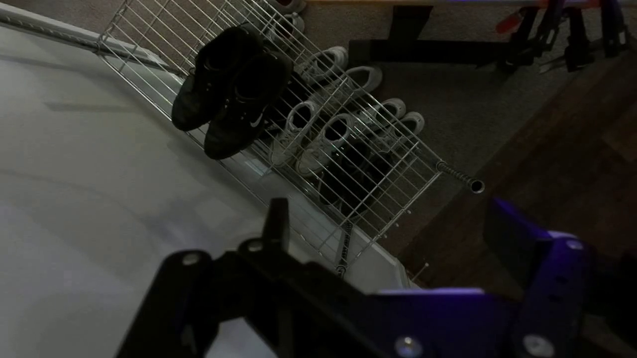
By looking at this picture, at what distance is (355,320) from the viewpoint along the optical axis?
0.08 m

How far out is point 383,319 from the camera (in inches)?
2.98

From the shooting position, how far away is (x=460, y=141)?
4.882ft

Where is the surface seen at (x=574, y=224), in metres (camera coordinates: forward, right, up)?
(1.496, 1.036, -0.183)

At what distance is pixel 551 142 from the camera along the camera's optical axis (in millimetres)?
1458

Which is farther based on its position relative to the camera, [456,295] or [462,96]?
[462,96]

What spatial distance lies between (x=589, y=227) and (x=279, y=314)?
1.78 m

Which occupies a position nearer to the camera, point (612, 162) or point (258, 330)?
point (258, 330)

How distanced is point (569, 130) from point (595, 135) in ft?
0.33

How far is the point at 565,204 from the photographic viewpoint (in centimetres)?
148.8

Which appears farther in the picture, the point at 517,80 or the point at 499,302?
the point at 517,80

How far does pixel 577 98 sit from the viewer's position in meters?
1.43

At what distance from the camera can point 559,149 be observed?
1.46 m

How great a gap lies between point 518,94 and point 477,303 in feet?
5.19

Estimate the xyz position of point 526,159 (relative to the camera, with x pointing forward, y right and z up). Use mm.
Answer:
(1479, 834, 83)

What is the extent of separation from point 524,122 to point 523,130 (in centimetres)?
3.2

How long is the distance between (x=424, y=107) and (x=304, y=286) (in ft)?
4.88

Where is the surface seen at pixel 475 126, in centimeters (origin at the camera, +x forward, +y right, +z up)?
(147.4, 62.4, 21.9)

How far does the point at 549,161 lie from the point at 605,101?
299 millimetres

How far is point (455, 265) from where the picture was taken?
157.0 cm

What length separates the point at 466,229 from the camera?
5.056ft
